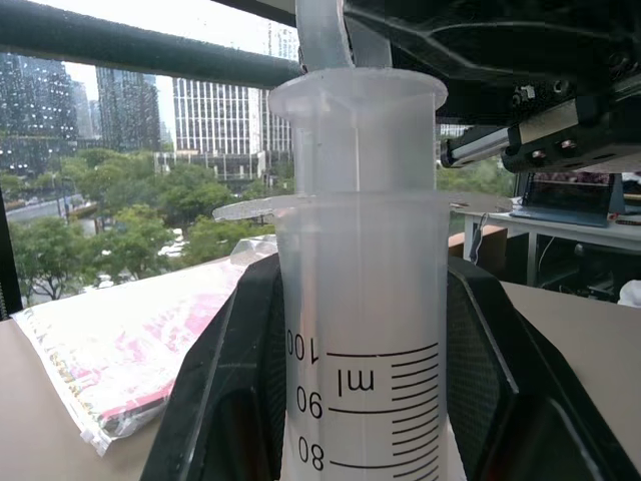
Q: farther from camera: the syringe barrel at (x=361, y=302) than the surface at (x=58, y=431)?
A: No.
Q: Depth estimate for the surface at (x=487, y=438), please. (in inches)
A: 2.5 inches.
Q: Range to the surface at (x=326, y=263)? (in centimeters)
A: 7.5 centimeters.
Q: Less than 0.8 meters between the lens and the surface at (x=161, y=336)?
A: Yes.
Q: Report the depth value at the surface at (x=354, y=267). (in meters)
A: 0.074 meters.
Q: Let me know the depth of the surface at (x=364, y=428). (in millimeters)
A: 75 millimeters.
